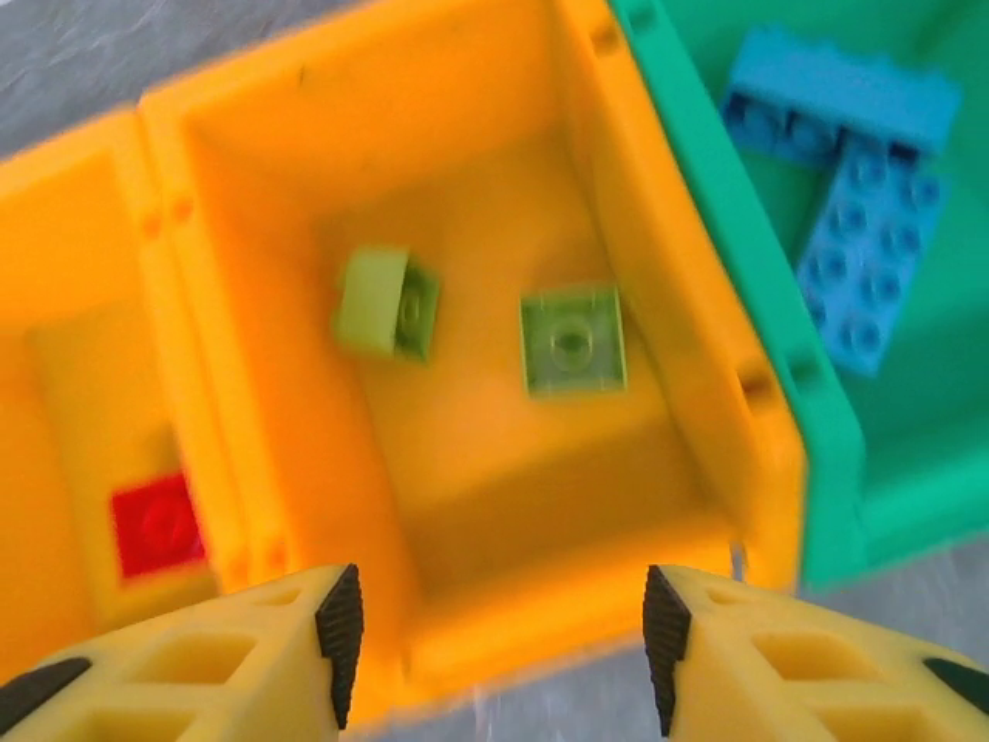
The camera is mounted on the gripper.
Is the red lego seen at (155, 526) out of reach for the gripper fingertips if they can only go 8 in in a straight line?
no

Someone wants to drag the green bin seen at (927, 418) to the red lego seen at (155, 526). Do they drag it right or left in the picture?
left

